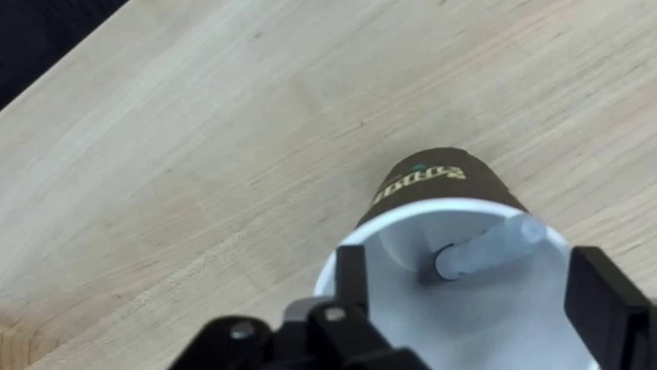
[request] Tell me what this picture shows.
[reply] It shows a gripper's black fingers near a brown and white cup on a pale wooden surface, with a translucent tube-like object in the cup.
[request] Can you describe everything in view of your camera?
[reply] A paper cup with a white inside and a dark brown outside is on a light wooden surface, with a pale, translucent tube-like object inside it. Black gripper fingers show at the bottom and right of the view, around the cup. The top left corner is very dark, beyond the edge of the wood.
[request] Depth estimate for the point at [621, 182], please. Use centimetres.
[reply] Seen from the camera, the point at [621, 182] lies at a depth of 26.0 cm.
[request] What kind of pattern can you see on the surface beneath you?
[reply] It has a streaky wood grain running diagonally.
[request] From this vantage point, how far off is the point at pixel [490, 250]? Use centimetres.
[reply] The estimated depth of the point at pixel [490, 250] from the camera is 25.0 cm.
